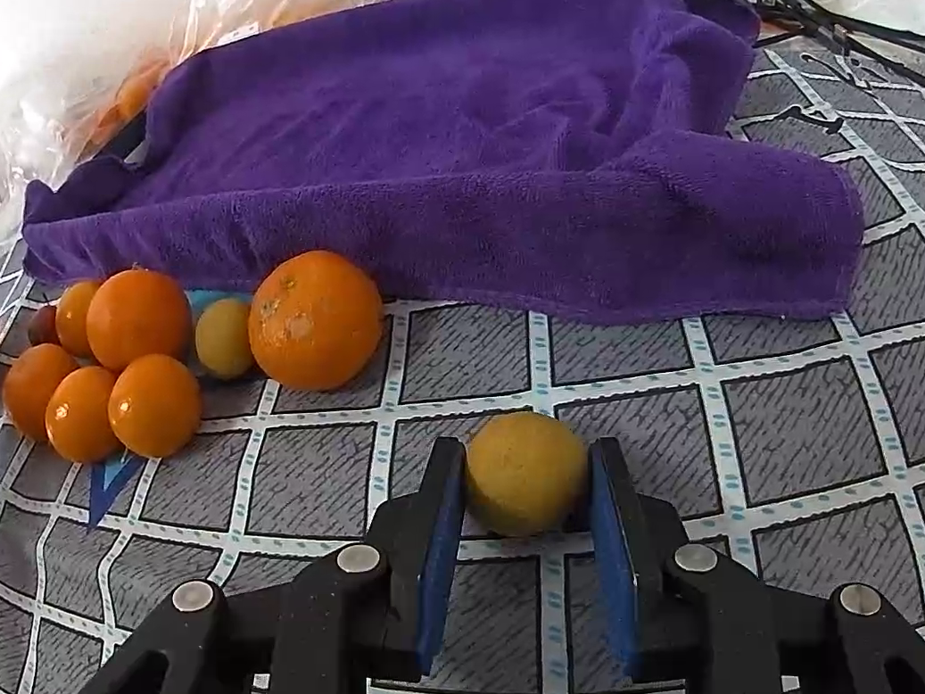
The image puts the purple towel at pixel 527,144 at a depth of 0.206 m.
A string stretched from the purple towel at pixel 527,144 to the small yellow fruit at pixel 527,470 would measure 0.140 m.
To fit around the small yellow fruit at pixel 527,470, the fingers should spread 0.024 m.
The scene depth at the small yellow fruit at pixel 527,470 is 0.103 m.
